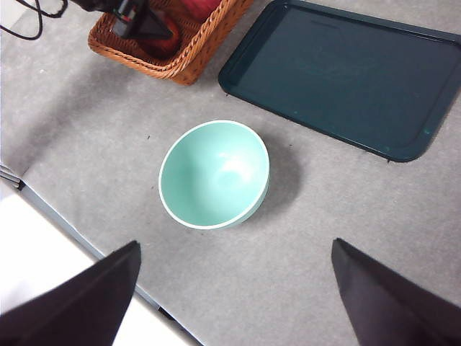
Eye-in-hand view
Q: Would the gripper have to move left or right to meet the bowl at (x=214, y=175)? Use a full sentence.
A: Horizontally, the bowl at (x=214, y=175) is offset from the gripper to the left.
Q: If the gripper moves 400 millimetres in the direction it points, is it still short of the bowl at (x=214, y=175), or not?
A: No.
